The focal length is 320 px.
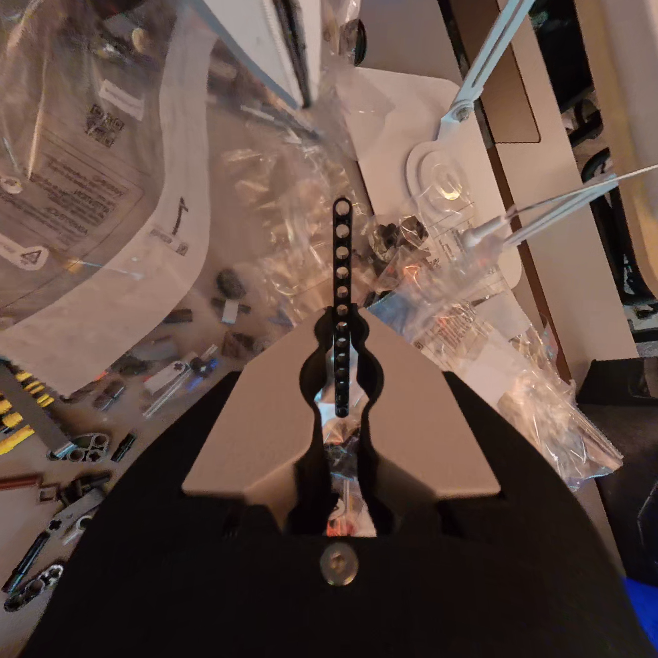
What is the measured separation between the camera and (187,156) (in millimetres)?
196

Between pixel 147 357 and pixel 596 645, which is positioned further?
pixel 147 357

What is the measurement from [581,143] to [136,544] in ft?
7.566

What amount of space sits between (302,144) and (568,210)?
196 mm

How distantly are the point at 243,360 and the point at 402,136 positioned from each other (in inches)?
9.81

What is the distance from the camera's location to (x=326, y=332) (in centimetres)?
11.9

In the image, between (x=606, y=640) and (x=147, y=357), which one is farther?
(x=147, y=357)

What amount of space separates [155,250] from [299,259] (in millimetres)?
90

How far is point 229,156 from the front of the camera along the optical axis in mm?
232

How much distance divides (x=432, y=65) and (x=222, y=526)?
1.426 feet

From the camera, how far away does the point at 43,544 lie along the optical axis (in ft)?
0.519

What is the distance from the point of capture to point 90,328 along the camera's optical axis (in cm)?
14.5

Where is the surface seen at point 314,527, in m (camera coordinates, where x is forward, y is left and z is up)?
(0.183, 0.008, -0.115)

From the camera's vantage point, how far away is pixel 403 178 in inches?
11.50

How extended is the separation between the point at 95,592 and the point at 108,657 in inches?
0.48

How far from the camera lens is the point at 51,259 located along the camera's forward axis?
0.184 metres

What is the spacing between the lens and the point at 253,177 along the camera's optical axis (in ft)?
0.775

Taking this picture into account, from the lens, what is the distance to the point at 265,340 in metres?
0.217

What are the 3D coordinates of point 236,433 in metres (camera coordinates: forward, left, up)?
(0.075, 0.021, -0.024)

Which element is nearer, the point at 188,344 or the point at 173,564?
the point at 173,564

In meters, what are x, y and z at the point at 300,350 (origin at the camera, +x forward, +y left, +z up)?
(0.103, 0.009, -0.007)
